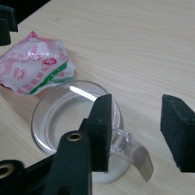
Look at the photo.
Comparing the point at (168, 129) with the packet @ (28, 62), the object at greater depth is the packet @ (28, 62).
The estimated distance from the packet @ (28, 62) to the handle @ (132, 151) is 26.3 cm.
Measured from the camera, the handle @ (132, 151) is 14.0 cm away.
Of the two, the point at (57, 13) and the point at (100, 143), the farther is the point at (57, 13).
